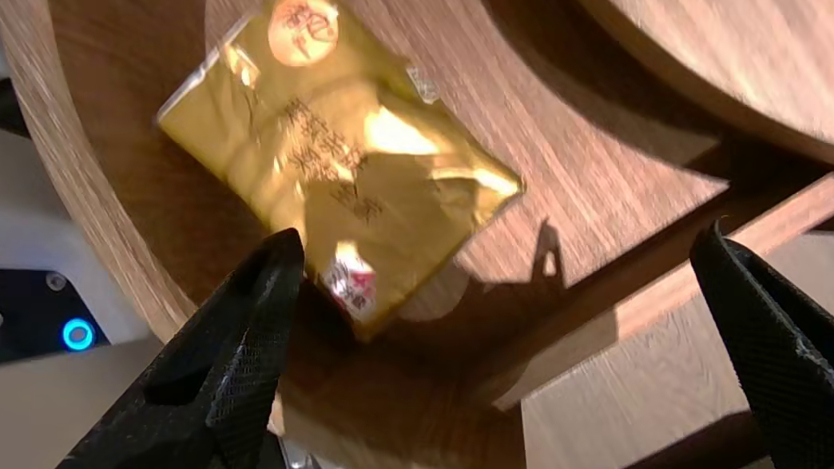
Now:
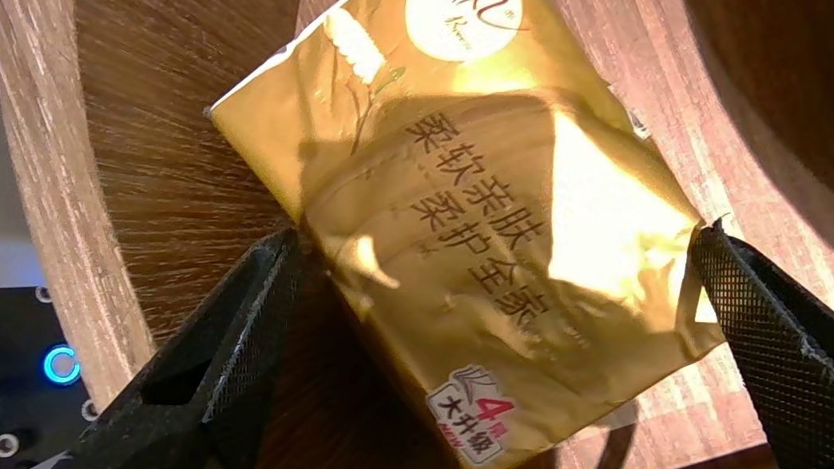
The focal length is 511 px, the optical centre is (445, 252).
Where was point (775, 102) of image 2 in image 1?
[541, 42]
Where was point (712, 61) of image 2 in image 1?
[496, 21]
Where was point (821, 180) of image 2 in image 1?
[580, 89]
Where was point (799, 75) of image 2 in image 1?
[553, 21]
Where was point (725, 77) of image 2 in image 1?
[506, 30]
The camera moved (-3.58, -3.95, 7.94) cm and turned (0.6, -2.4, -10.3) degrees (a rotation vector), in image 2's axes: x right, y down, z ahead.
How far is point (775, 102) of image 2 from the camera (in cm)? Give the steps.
Match in image 1: (541, 42)
Lens distortion: small
Corrected for the turn = (541, 42) rotated by (-0.6, 2.4, 10.3) degrees = (599, 69)
Parallax in x = 599 - 775 = -176 px
Pixels from centre = 599 - 445 = 154 px
Depth = (focal length * move right - pixels from centre * move ahead) / parallax = (511 * (-3.58) - 154 * 7.94) / (-176) = (-1829.38 - 1222.76) / (-176) = -3052.14 / (-176) = 17.3 cm
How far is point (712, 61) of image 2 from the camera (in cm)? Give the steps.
Match in image 1: (496, 21)
Lens distortion: small
Corrected for the turn = (496, 21) rotated by (-0.6, 2.4, 10.3) degrees = (558, 41)
Parallax in x = 558 - 712 = -154 px
Pixels from centre = 558 - 445 = 113 px
Depth = (focal length * move right - pixels from centre * move ahead) / parallax = (511 * (-3.58) - 113 * 7.94) / (-154) = (-1829.38 - 897.22) / (-154) = -2726.6 / (-154) = 17.7 cm
